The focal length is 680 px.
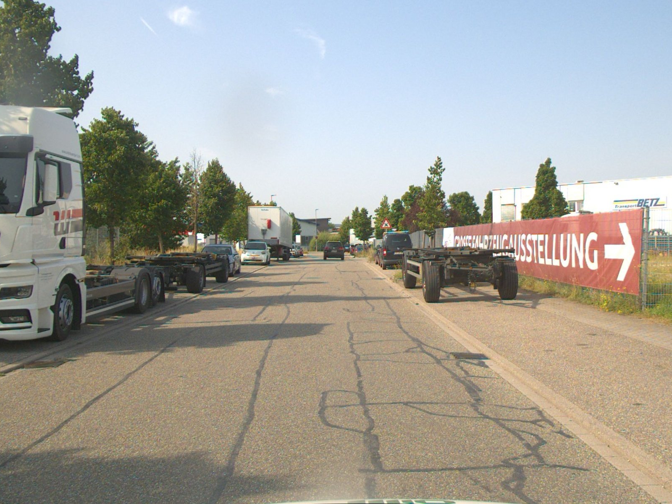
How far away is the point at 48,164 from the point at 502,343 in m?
7.60

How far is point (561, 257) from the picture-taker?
18171 millimetres

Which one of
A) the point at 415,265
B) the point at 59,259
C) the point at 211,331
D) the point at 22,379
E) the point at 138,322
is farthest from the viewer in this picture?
the point at 415,265

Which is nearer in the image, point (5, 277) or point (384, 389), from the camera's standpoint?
point (384, 389)

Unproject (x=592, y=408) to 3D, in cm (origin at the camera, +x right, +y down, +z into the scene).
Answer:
(240, 140, 628)

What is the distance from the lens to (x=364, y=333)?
39.3 ft

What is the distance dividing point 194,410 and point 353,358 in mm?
3251

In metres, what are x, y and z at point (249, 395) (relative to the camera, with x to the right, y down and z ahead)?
(-0.91, 1.44, 7.19)

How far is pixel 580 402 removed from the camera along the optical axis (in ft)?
21.6

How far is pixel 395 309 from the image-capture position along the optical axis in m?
16.3

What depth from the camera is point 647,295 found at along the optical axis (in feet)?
44.2

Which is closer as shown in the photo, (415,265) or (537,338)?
(537,338)

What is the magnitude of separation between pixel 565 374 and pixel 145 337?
7.54 m

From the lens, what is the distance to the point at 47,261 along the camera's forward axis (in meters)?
10.7

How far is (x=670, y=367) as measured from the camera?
25.7 feet

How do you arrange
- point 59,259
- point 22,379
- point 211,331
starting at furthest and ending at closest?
point 211,331, point 59,259, point 22,379

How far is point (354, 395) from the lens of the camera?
713cm

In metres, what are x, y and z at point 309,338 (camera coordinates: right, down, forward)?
(-0.44, 1.38, 11.33)

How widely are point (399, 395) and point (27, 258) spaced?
20.5 ft

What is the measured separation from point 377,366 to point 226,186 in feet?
122

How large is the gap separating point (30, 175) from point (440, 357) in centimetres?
661

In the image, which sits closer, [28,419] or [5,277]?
[28,419]

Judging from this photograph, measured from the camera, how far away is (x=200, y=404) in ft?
22.3
